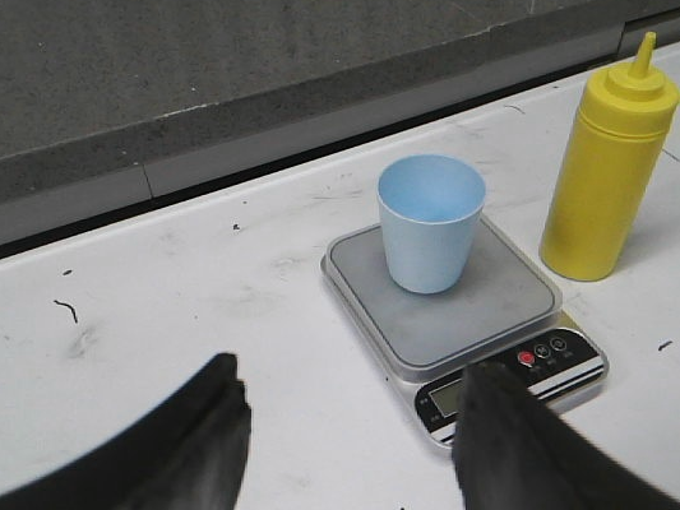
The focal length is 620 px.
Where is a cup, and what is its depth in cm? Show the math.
Pixel: (431, 194)
Edges: (431, 154), (431, 292)
Span in the image = 292 − 154 = 138 px
Real span ≈ 9.9 cm
Depth = focal length × real span / span in the image = 620 × 9.9 / 138 = 44.5 cm
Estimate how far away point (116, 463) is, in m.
0.078
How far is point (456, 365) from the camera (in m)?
0.432
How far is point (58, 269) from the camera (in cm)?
53.8
